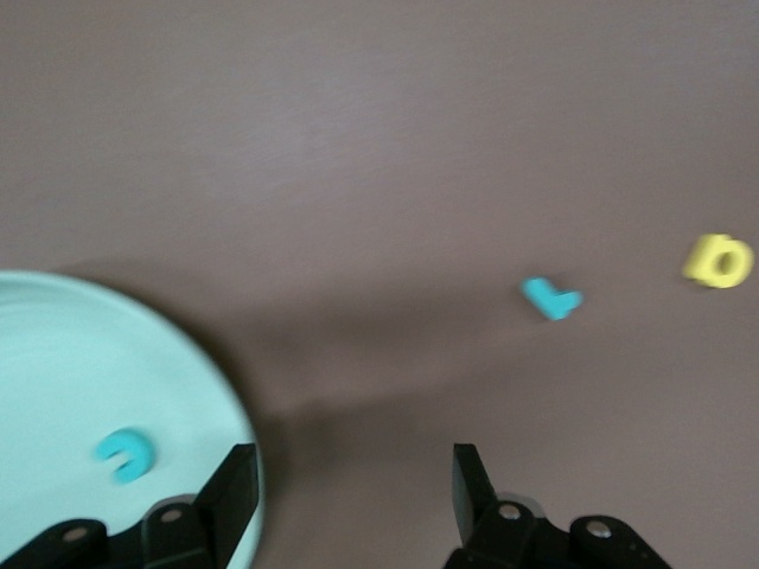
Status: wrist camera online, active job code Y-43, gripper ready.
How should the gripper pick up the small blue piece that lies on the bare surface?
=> Lower the open fingers on either side of it, close them gently on its edges, and lift it straight up.
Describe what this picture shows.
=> Two black gripper fingers reach in from the bottom over a brownish-grey surface, with a pale turquoise plate holding a blue curved piece on the left, and a small blue piece and a yellow letter-like piece on the right.
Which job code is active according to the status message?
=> The active job code is Y-43.
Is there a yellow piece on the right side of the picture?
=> Yes, there is a yellow piece on the right side.
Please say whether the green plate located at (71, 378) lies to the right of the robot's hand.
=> Nope.
